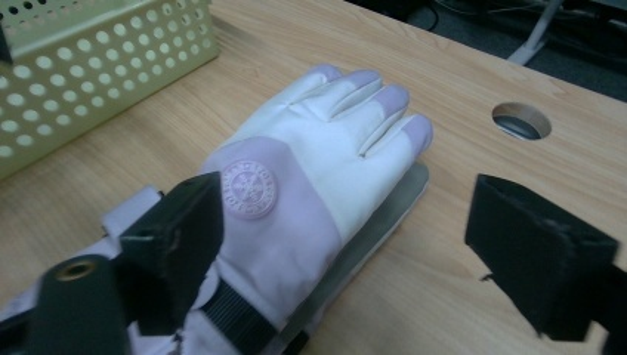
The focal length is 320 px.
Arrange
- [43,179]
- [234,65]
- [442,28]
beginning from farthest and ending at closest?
[442,28]
[234,65]
[43,179]

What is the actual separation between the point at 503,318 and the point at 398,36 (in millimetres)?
315

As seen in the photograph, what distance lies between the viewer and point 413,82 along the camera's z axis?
0.33 meters

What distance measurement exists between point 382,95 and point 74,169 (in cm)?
25.0

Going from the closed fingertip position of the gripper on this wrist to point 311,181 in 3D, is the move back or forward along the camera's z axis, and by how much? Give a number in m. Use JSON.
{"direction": "forward", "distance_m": 0.054}

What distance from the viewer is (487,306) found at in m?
0.19

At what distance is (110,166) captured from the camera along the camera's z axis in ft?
0.86

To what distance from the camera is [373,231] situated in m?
0.20

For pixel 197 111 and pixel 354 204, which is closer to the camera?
pixel 354 204

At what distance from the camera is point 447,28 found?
1.55 metres

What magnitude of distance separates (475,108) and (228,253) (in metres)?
0.27

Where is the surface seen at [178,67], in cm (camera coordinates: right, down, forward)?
(-13.5, -11.0, 32.1)

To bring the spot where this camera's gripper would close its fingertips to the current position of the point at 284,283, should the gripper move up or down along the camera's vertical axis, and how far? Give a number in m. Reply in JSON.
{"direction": "down", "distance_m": 0.039}

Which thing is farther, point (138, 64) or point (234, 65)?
point (234, 65)

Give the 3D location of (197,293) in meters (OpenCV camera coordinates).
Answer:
(-0.029, 0.029, 0.080)

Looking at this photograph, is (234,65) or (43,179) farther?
(234,65)

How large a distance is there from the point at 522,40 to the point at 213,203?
72.00 inches

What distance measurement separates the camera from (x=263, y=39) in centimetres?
37.6

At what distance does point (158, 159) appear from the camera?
0.27 meters

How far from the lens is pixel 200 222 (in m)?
0.08

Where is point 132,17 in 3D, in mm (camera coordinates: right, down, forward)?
(-148, -131, 262)

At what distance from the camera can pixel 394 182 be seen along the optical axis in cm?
17.4

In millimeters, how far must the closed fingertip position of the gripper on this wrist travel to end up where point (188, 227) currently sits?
53

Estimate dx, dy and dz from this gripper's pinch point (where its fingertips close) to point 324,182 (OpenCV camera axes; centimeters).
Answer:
(-0.3, -0.4, 5.4)

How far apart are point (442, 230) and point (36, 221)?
0.957ft

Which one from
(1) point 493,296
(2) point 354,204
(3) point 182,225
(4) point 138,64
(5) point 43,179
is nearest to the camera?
(3) point 182,225

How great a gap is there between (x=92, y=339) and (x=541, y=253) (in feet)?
0.27
